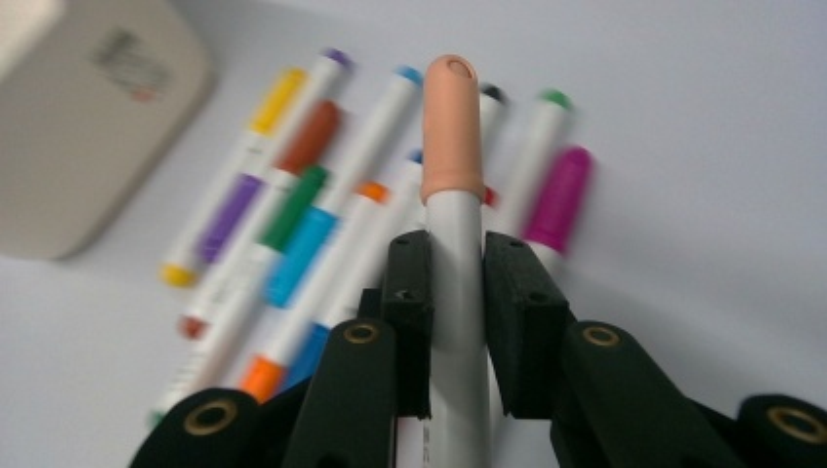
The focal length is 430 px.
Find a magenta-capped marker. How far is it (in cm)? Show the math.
Pixel: (549, 229)
Opposite edges: (541, 189), (579, 203)
Size in pixels = sqrt((579 - 541)^2 + (203 - 189)^2) = 40 px
True size ≈ 1.6 cm
Distance from the camera = focal length * true size / size in pixels = 430 * 1.6 / 40 = 17.2 cm
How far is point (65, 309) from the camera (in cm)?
23.7
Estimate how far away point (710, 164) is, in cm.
16.9
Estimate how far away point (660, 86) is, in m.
0.19
